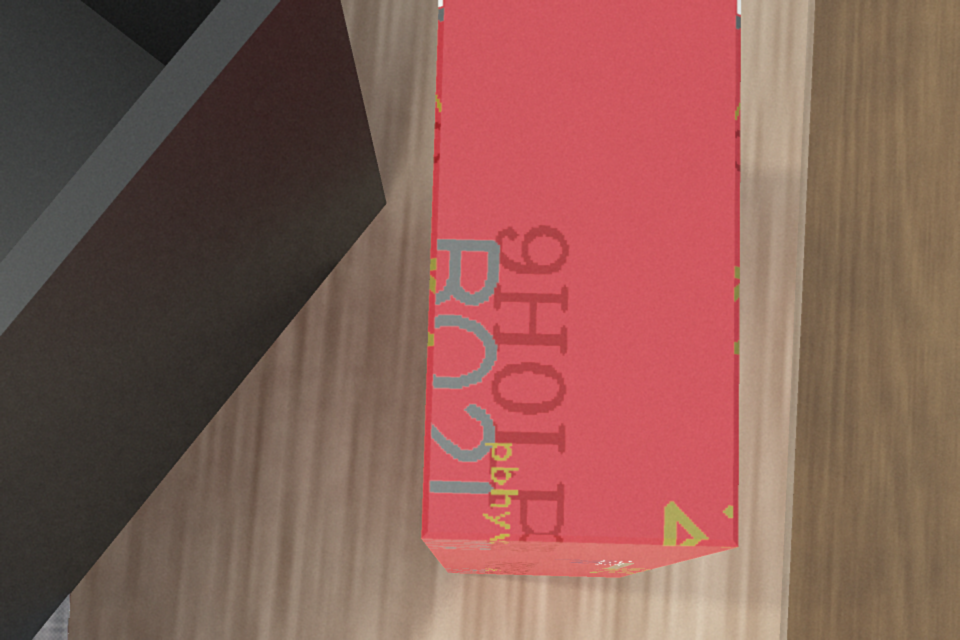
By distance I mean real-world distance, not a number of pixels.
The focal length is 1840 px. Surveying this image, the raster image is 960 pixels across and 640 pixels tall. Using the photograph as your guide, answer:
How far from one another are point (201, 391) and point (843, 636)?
0.751 metres

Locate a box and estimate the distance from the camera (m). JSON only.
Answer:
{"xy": [584, 286], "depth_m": 0.229}

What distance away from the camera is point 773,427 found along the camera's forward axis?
424mm

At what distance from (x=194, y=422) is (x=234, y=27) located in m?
0.163

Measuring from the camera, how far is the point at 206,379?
1.282 feet

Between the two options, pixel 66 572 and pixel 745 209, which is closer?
pixel 66 572

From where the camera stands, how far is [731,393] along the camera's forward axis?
0.746 feet

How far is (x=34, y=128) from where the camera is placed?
0.432m

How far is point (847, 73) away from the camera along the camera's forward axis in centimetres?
112.7

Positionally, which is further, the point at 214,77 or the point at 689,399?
the point at 214,77

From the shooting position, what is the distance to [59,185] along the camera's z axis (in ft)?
1.411

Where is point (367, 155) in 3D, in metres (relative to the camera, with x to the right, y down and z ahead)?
(-0.023, -0.034, 0.380)

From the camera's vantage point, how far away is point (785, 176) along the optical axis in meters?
0.434

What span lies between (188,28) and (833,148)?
803mm

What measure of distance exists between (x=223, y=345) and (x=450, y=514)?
0.167 m

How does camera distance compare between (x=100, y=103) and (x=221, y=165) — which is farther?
(x=100, y=103)

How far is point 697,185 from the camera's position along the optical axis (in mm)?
231

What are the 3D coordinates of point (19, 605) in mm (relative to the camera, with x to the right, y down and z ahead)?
(-95, 59, 381)
